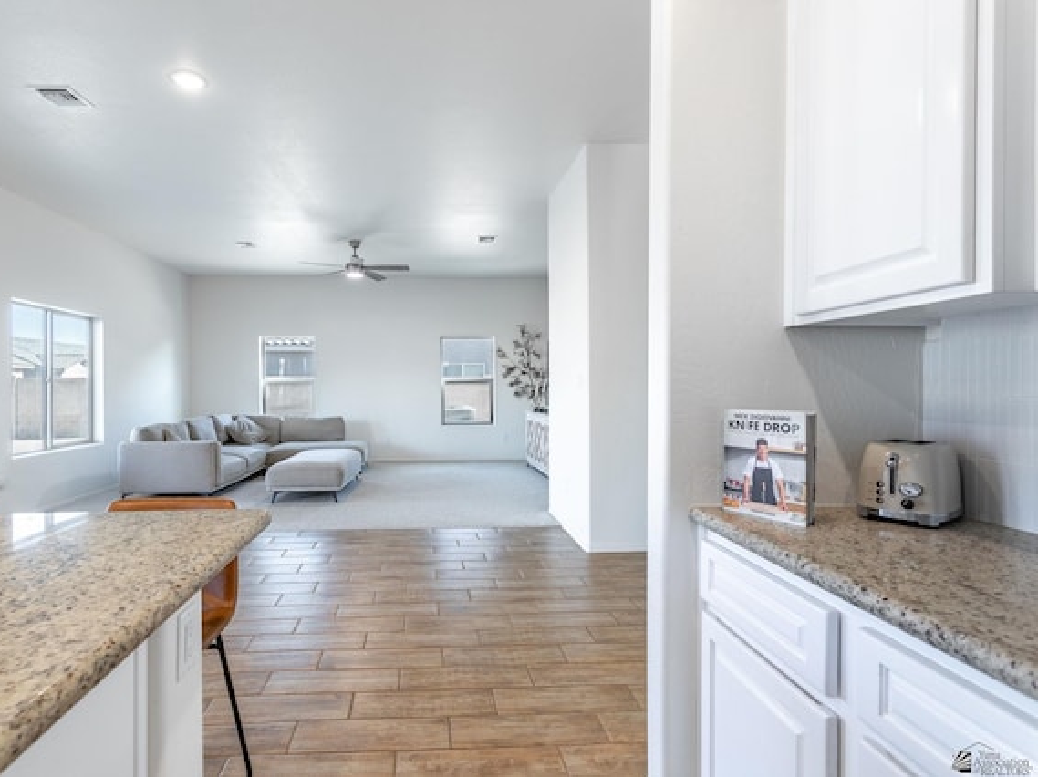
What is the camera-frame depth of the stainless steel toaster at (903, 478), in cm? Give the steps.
Edge pixels: (857, 482), (962, 483)
Physical size parallel to the image plane ≈ 24.1 cm
Size in the image = sqrt((962 - 857)^2 + (483 - 482)^2) = 105 px
Focal length ≈ 560 px
Distance from the camera = focal length * physical size / size in the image = 560 * 24.1 / 105 = 128.5 cm
